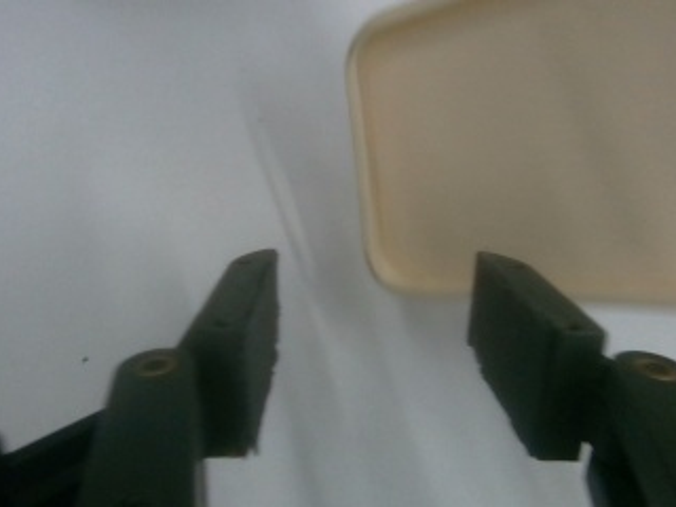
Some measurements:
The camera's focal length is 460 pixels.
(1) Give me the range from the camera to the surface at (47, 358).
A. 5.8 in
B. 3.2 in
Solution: A. 5.8 in
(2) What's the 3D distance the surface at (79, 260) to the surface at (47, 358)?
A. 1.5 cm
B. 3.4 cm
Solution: B. 3.4 cm
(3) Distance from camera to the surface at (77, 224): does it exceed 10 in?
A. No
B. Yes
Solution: A. No
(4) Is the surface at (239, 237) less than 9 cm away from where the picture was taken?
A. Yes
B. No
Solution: B. No
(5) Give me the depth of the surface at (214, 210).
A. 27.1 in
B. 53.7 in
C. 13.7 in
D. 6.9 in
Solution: D. 6.9 in
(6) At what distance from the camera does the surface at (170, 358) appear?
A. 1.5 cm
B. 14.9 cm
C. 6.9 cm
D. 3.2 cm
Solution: C. 6.9 cm
